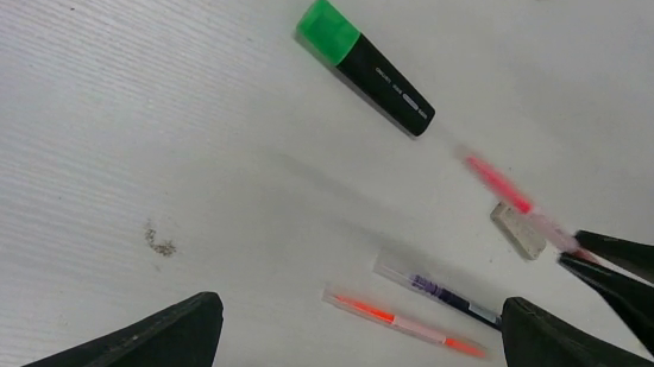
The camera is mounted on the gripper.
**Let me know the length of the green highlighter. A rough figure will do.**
Looks like 10 centimeters.

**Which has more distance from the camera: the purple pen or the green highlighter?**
The purple pen, I'd say.

